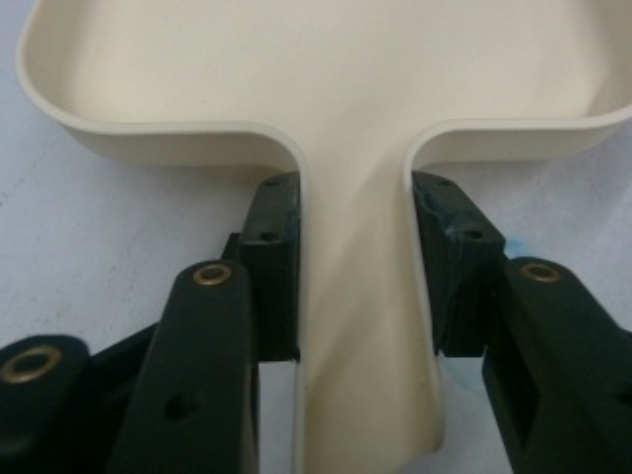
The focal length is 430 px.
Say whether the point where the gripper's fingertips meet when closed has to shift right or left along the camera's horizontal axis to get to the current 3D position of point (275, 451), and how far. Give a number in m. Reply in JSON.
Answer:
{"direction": "left", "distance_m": 0.020}

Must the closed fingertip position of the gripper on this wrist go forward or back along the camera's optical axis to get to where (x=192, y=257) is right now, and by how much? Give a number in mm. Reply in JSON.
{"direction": "forward", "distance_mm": 30}

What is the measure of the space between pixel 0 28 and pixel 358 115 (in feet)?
0.464

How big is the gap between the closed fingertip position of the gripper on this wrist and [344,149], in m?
0.020

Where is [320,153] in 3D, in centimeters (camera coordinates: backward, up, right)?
(-11.3, 2.2, 0.1)

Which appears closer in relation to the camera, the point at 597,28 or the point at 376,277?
the point at 376,277

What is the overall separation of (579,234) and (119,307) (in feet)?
0.479

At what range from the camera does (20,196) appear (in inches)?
5.73

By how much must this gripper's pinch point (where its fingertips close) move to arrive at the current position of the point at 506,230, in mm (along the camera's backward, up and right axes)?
(-26, -2, 51)

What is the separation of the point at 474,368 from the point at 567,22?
0.115 meters

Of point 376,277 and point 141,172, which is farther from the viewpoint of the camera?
point 141,172

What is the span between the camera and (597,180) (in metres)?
0.135

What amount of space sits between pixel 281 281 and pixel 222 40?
0.277 feet

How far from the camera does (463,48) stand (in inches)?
5.06

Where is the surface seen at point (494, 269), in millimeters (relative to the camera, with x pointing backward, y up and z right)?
(-72, -6, 30)

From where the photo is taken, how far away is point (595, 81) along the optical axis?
0.419 feet

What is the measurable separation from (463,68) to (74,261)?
135mm

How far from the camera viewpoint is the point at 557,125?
3.86 inches

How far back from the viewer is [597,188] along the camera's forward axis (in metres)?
0.134

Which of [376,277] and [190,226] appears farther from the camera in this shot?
[190,226]

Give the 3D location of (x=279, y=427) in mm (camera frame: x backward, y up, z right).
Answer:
(-125, -55, -11)

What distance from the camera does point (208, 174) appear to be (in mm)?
143

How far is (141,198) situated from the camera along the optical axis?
5.62 inches

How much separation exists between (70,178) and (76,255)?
1.06 inches

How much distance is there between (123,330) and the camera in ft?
0.438
